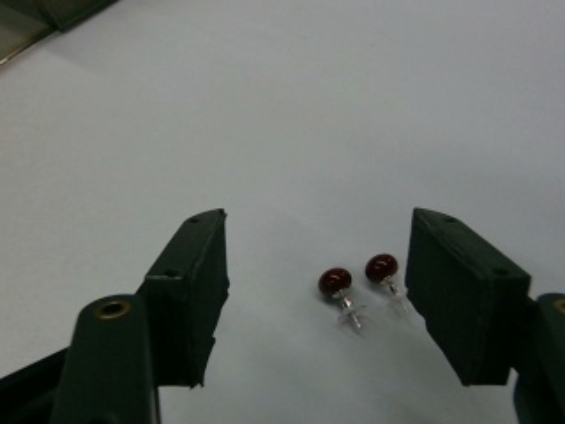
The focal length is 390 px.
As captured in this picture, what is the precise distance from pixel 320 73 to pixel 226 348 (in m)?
0.14

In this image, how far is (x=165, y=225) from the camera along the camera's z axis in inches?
6.09

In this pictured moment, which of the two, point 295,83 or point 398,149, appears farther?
point 295,83

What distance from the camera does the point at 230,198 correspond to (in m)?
0.16

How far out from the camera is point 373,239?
141 millimetres

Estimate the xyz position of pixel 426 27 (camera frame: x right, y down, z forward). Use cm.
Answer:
(8.1, -10.4, 21.5)

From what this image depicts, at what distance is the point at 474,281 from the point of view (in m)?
0.07

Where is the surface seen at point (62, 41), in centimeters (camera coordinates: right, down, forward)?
(-14.1, -11.0, 24.6)

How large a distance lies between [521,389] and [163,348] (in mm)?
63

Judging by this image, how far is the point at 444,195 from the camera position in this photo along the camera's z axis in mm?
150

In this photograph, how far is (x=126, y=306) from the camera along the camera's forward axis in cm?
6.5

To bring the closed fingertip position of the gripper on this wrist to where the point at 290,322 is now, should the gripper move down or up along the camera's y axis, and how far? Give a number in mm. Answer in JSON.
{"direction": "down", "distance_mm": 30}

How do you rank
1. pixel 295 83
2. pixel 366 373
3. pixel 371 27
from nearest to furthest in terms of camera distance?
pixel 366 373, pixel 295 83, pixel 371 27

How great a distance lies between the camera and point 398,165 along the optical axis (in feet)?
0.53

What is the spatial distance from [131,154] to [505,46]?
19.8 centimetres

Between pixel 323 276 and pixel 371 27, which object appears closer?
pixel 323 276

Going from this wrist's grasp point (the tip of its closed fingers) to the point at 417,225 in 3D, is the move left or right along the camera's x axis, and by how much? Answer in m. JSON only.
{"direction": "right", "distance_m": 0.023}

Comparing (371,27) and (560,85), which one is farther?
(371,27)

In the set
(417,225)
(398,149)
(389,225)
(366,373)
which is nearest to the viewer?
(417,225)

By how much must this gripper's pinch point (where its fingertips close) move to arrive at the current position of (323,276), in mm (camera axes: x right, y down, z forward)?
(4, 15, 15)

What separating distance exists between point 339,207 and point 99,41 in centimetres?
19.6

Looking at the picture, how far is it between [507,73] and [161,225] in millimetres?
178

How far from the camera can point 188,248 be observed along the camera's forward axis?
77 millimetres

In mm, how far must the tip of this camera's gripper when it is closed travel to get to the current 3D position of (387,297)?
37

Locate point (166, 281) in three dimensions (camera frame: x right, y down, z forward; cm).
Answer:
(-2.0, 1.2, 6.6)

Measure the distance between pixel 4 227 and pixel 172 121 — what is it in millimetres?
86

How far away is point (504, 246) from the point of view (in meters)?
0.13
